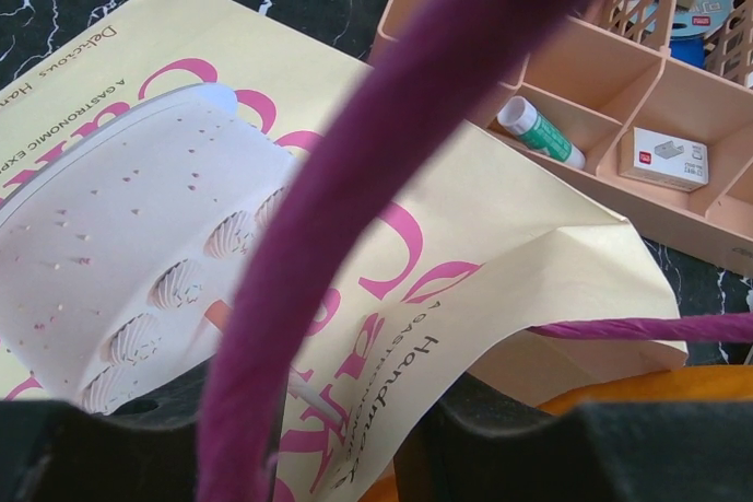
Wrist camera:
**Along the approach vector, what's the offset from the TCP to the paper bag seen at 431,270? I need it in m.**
0.009 m

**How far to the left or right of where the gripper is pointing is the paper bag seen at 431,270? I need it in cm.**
right by 2.9 cm

